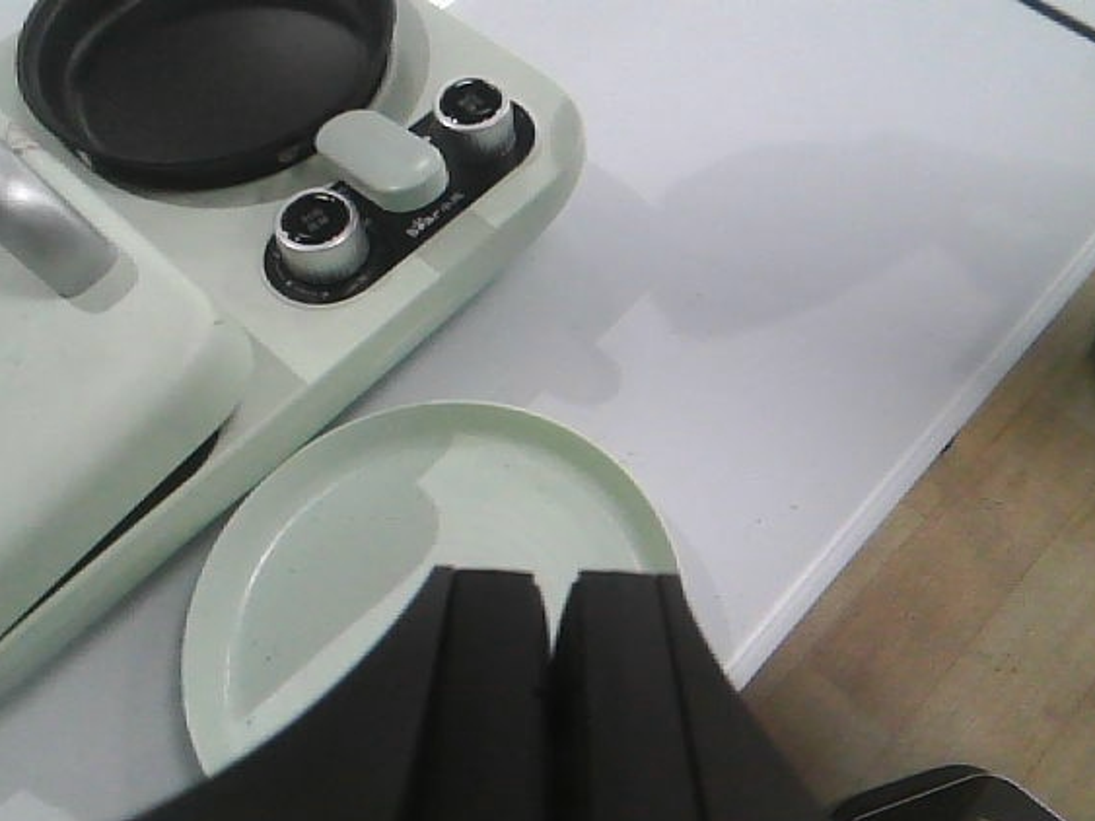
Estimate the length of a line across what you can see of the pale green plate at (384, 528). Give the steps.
Actual size ~ 17.4 cm
Edges: (183, 637), (615, 461)
Size in pixels = sqrt((615 - 183)**2 + (637 - 461)**2) = 466 px
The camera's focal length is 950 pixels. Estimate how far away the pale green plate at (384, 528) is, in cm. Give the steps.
Distance from the camera = focal length * actual size / size in pixels = 950 * 17.4 / 466 = 35.5 cm
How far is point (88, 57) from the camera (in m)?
0.447
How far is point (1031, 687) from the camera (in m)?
1.152
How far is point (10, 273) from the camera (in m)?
0.316
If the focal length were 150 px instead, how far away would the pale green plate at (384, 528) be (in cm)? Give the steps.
Distance from the camera = focal length * actual size / size in pixels = 150 * 17.4 / 466 = 5.6 cm
